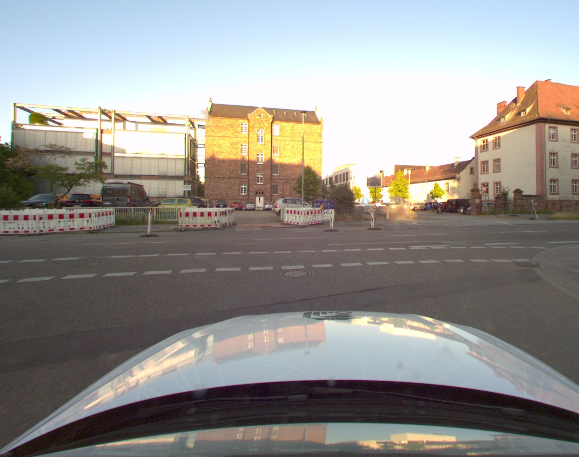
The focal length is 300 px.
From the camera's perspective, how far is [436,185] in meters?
45.4

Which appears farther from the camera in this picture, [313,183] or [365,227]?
[313,183]

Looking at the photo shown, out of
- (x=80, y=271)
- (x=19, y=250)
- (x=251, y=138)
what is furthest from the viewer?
(x=251, y=138)

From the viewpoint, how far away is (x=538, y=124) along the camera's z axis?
33.1m

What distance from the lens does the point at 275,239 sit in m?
12.0

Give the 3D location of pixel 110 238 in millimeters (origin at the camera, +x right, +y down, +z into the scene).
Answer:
(-8195, 355, 15160)

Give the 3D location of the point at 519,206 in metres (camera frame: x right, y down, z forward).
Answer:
(27.09, -2.51, 32.72)

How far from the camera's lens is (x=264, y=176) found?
5784cm

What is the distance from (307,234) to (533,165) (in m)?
36.6

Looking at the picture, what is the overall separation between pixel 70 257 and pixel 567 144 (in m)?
48.8

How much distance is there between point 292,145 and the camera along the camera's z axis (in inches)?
2307

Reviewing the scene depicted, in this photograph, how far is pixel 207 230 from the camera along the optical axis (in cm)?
1723

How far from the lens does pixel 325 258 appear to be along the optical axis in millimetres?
7638

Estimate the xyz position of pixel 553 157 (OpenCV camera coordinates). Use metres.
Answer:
(32.75, -8.57, 33.36)

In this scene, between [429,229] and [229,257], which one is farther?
[429,229]

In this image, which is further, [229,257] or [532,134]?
[532,134]

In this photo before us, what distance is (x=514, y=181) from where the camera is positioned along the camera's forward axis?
1460 inches

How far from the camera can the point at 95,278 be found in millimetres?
6170

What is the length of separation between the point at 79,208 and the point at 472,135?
48990 millimetres

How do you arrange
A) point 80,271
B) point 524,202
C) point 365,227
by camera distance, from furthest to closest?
point 524,202
point 365,227
point 80,271

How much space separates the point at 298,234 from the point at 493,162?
3976 centimetres

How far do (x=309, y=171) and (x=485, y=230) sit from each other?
39.5 m

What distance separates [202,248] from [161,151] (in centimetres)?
5174
